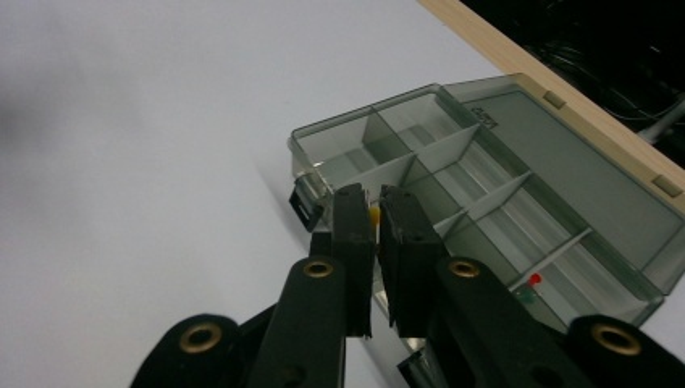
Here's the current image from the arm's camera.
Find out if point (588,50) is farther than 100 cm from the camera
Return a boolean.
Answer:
true
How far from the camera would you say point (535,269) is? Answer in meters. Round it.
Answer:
0.19 m
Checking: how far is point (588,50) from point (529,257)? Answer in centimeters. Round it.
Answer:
193 cm
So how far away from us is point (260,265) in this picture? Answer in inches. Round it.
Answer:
8 in
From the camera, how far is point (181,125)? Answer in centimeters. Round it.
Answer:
27 cm
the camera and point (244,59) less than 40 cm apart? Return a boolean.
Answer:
true
